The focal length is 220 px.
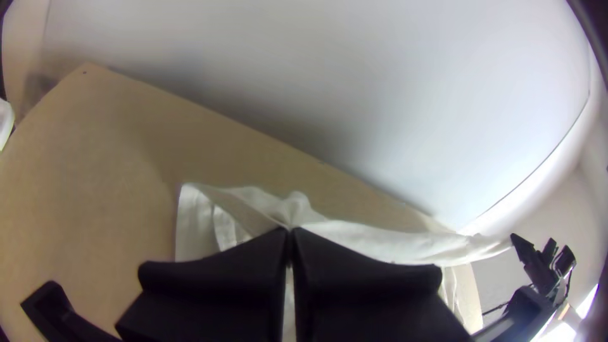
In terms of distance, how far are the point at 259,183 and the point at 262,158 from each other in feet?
0.142

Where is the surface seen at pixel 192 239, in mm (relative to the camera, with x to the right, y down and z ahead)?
(-85, 56, 174)

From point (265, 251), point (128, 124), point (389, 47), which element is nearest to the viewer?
point (265, 251)

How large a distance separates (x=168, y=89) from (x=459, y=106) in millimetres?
628

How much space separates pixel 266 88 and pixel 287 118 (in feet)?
0.248

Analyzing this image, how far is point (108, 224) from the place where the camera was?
137 millimetres

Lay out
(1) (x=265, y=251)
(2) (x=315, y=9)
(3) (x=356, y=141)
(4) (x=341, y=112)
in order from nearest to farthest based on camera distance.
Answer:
(1) (x=265, y=251) < (2) (x=315, y=9) < (4) (x=341, y=112) < (3) (x=356, y=141)

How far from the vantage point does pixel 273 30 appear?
28.9 centimetres

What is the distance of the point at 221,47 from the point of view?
1.005 feet

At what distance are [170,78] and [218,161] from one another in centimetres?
23.7

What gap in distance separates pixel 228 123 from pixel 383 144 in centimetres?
34.7

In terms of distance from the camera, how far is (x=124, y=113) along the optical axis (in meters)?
0.203

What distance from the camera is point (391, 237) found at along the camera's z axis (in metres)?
0.300

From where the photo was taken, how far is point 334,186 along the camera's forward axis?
0.346 metres

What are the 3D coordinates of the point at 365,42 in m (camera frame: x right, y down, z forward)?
(0.127, -0.220, 0.297)

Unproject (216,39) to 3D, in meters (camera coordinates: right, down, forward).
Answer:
(-0.119, -0.223, 0.295)

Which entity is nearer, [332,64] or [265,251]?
[265,251]

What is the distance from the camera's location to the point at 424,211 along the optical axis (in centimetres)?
71.0

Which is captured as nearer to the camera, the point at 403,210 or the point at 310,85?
the point at 310,85

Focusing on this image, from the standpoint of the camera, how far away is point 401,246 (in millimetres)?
311

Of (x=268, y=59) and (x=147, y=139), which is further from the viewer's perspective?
(x=268, y=59)

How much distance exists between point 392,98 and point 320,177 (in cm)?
22.1

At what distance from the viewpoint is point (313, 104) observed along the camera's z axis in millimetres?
394
